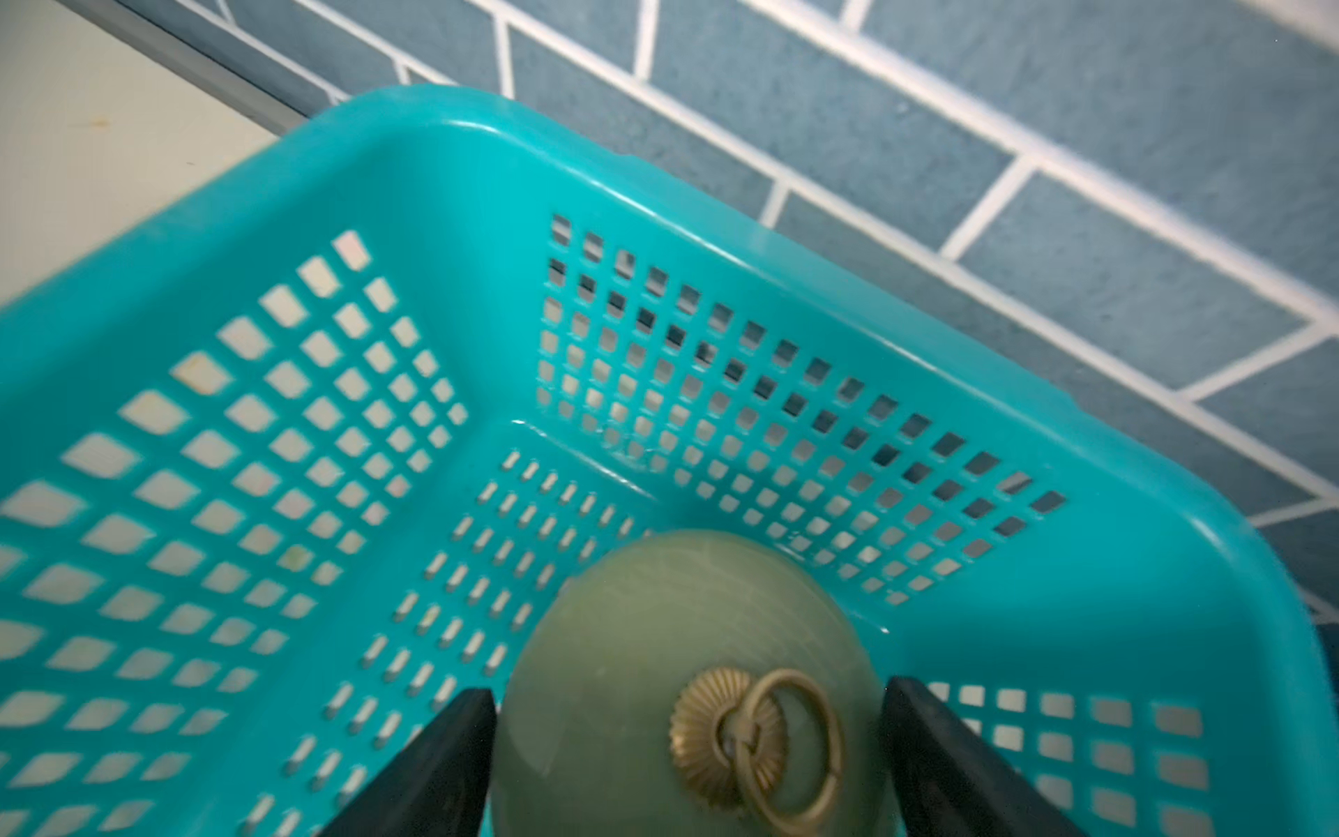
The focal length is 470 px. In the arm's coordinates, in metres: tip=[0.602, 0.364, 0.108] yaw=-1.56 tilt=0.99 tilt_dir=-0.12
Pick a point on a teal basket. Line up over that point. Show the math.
Teal basket: at (443, 358)
Spot straight below the gripper: (675, 698)
Offset right in the image ~ -0.075 m
Offset up in the image ~ 0.095 m
Image right, in the arm's axes = (cos(yaw), sin(yaw)) = (cos(-1.56), sin(-1.56)) = (0.011, -1.000)
Image up, in the arm's axes = (-sin(yaw), cos(yaw)) = (1.000, 0.011)
Move = offset right * image right + offset up * image up = -0.075 * (0.011, -1.000) + 0.095 * (1.000, 0.011) = (0.094, 0.076) m
Goal = tip + move = (0.602, 0.364) + (0.094, 0.076) = (0.696, 0.440) m
Distance to move = sqrt(0.094**2 + 0.076**2) = 0.121 m
Lined up before the move (within 0.02 m)? 0.121 >= 0.02, so no
